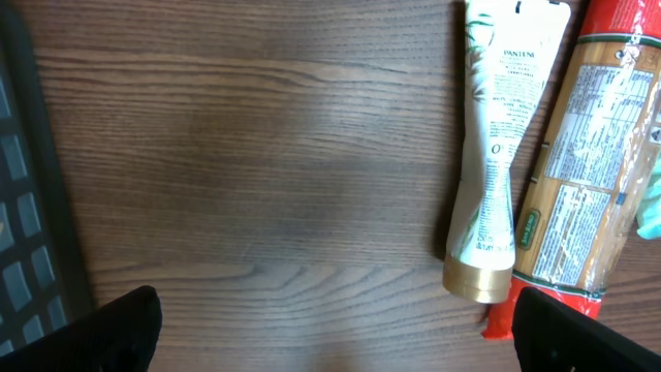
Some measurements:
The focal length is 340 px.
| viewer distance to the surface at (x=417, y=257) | 28.4 centimeters |
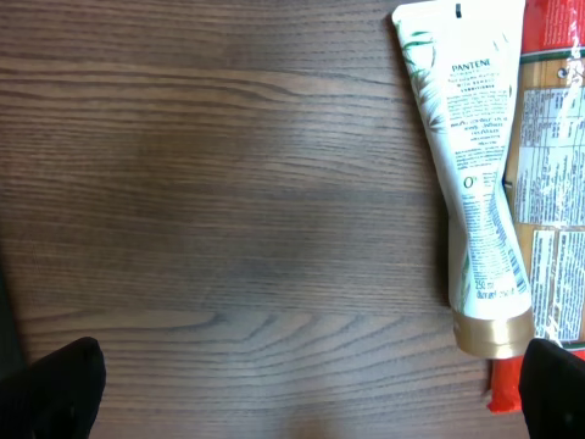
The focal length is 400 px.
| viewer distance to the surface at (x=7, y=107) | 24.8 centimeters |
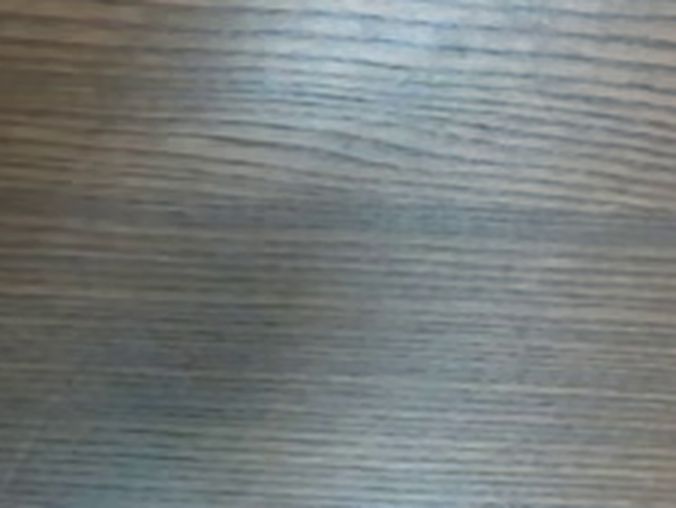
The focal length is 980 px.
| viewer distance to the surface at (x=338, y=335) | 27.0 centimeters |
